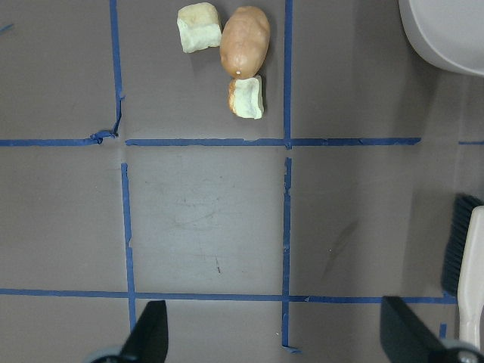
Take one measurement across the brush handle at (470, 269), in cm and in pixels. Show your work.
Real size ≈ 16.7 cm
Opposite edges: (470, 218), (470, 342)
Apparent size = 342 − 218 = 124 px
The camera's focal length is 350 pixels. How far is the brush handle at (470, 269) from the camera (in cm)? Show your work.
Depth = focal length × real size / apparent size = 350 × 16.7 / 124 = 47.1 cm
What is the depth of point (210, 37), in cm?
44.8
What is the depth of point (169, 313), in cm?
55.3
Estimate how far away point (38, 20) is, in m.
0.489
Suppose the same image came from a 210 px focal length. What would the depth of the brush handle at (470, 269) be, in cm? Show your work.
Depth = focal length × real size / apparent size = 210 × 16.7 / 124 = 28.3 cm
